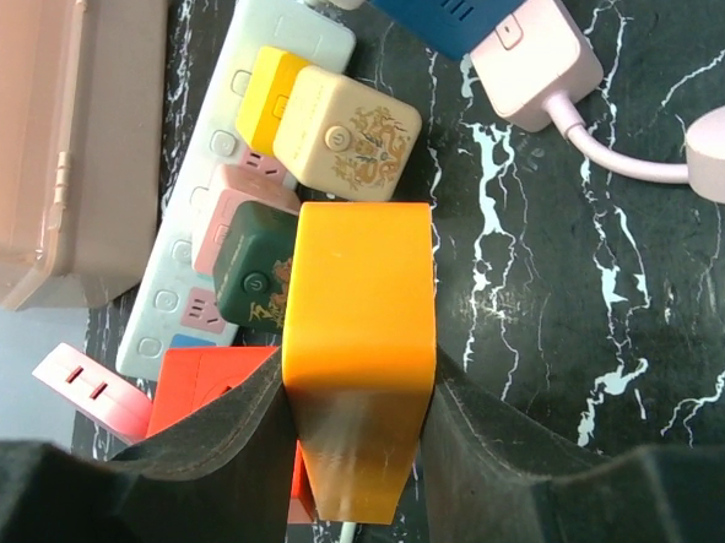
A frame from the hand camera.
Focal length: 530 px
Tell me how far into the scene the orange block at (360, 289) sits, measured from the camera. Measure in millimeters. Roughly 113 millimeters.
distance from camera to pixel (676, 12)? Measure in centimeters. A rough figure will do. I'd say 22 centimeters.
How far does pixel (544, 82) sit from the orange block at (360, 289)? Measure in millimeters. I'd say 161 millimeters.
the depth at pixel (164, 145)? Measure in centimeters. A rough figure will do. Close to 64 centimeters.
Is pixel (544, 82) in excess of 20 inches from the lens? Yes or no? No.
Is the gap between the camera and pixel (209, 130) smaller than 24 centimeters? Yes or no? No.
